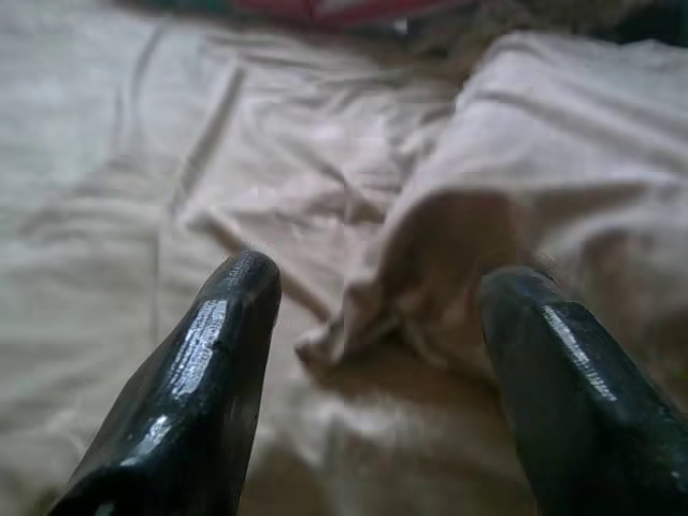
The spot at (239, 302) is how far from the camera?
7.3 centimeters
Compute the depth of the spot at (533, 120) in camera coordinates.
40.3 centimeters
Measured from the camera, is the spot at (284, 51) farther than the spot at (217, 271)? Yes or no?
Yes
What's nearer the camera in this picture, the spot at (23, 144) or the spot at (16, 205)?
The spot at (16, 205)
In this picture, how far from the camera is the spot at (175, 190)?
44.2 centimeters
